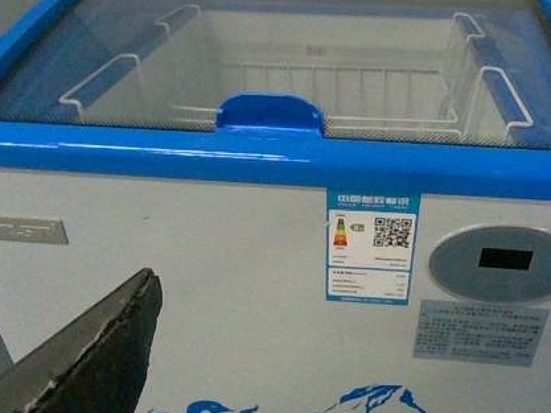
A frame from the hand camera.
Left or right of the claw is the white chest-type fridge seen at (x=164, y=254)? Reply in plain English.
Left, as far as I can tell.
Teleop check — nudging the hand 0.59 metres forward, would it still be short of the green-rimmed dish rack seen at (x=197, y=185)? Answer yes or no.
I can't spot any green-rimmed dish rack.
